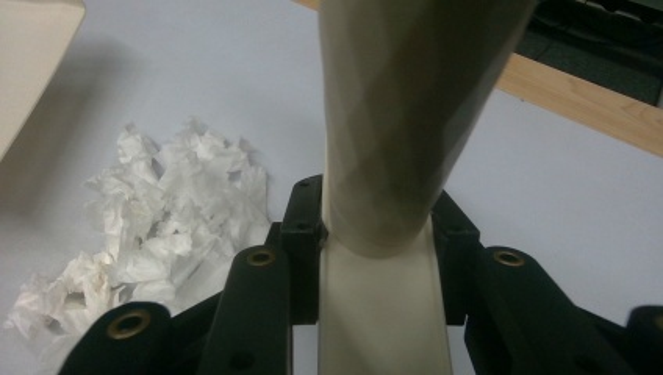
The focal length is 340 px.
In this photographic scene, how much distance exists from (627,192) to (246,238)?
0.26 m

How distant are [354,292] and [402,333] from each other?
1.3cm

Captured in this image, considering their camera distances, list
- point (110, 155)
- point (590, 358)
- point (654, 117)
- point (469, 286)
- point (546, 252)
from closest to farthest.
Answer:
point (590, 358)
point (469, 286)
point (546, 252)
point (110, 155)
point (654, 117)

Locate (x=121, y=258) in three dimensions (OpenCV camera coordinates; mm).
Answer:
(-100, 34, 160)

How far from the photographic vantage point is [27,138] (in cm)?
23.2

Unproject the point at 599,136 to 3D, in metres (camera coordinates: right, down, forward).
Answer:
(0.212, -0.040, 0.266)

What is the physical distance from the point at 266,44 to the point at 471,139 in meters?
0.20

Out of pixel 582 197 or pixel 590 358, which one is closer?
pixel 590 358

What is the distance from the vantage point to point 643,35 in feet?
5.01

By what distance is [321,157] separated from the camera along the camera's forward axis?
238 millimetres

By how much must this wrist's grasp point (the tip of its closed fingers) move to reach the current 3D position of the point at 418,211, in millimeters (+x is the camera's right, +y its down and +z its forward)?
(9, -2, -44)

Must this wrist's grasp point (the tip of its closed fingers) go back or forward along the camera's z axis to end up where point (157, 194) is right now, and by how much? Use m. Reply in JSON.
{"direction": "forward", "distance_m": 0.071}

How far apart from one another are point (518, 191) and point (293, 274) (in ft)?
0.67

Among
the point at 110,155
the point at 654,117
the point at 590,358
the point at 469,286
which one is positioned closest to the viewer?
the point at 590,358

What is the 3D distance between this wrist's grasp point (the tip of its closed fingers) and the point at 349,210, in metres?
0.04

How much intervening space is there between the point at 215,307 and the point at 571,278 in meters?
0.21

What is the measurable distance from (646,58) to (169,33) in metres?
1.92

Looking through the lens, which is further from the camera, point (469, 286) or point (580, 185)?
point (580, 185)

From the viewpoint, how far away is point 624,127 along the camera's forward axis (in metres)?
0.30

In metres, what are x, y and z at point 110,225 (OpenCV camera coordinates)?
(-0.111, 0.020, 0.171)

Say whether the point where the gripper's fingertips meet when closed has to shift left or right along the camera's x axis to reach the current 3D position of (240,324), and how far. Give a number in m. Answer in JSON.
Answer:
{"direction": "left", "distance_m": 0.024}

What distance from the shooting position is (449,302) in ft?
0.26

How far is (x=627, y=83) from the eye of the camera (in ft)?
4.42

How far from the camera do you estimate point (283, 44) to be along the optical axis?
30.9cm

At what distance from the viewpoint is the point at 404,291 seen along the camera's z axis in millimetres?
75

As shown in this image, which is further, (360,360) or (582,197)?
(582,197)

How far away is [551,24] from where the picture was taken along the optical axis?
1.55 metres
